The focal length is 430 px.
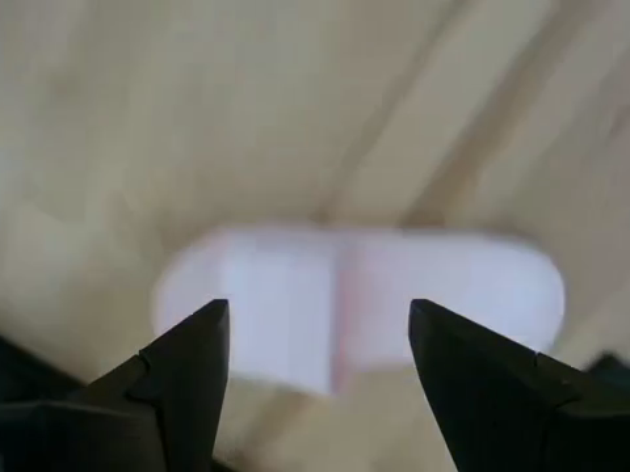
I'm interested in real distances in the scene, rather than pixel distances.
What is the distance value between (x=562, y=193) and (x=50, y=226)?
33.9cm

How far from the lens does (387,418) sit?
0.320m

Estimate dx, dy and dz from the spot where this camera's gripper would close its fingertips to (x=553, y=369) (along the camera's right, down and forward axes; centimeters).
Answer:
(3.7, 0.1, -3.9)

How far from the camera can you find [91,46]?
0.253 meters

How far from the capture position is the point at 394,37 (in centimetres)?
24.5

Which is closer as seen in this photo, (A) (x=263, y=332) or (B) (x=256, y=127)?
(B) (x=256, y=127)

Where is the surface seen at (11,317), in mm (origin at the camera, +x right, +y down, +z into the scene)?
(-239, 65, 313)

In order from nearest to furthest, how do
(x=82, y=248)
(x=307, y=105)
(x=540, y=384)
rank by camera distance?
(x=540, y=384) < (x=307, y=105) < (x=82, y=248)

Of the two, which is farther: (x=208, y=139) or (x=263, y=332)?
(x=263, y=332)

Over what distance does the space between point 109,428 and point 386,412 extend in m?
0.305

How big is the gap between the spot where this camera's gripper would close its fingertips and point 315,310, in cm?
17.8

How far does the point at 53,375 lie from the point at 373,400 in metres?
0.251

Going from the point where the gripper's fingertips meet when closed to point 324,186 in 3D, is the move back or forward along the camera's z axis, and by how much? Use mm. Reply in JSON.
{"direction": "forward", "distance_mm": 162}

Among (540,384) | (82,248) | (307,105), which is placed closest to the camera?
(540,384)

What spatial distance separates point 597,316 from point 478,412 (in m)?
0.261

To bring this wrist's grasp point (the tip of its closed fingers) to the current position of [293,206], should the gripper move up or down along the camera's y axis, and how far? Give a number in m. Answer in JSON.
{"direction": "up", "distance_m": 0.039}

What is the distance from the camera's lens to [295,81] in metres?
0.254

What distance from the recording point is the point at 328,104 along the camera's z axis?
0.257m

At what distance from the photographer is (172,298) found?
301 mm

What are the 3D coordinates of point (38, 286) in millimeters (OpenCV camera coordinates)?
(-210, 38, 304)

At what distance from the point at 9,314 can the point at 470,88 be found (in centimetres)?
36.4

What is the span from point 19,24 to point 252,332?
252 millimetres

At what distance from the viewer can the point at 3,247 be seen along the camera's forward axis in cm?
29.6

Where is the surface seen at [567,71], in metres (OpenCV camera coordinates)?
(0.140, -0.091, 0.247)

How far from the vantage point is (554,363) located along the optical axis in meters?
0.073

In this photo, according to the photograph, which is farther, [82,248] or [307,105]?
[82,248]

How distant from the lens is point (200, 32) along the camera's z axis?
24.8cm
